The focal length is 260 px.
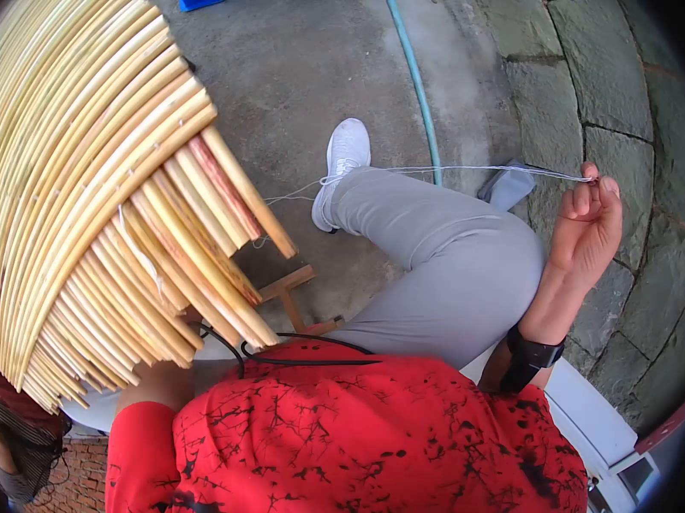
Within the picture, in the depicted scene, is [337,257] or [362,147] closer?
[362,147]

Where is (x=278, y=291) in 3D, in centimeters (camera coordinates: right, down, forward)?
(-16.0, 8.9, 64.5)

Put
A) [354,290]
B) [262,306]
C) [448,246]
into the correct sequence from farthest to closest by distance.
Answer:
[354,290] > [262,306] > [448,246]

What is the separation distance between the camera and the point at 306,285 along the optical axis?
0.685 metres

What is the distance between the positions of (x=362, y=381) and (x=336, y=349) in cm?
13.6

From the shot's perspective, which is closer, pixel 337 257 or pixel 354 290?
pixel 337 257

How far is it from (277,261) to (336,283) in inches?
7.00

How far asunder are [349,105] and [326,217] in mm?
269

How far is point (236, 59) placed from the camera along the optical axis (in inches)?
16.40

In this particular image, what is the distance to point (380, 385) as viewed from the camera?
188 mm

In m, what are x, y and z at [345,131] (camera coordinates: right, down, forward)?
(0.010, -0.268, 0.521)

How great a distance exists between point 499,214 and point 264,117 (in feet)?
1.592

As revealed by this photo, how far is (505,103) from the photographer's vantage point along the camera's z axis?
564 millimetres

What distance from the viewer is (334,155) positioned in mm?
530

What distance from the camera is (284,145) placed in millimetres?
529

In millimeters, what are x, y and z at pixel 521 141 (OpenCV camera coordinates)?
(559, -347, 615)

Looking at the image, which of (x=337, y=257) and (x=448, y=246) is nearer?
(x=448, y=246)

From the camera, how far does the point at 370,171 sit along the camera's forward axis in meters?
0.429

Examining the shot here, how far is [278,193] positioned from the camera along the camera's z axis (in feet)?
1.894

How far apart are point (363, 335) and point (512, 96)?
0.768 metres

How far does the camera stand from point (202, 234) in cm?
12.0

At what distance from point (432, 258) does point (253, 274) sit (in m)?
0.452

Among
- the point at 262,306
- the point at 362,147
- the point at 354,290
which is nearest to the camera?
the point at 362,147
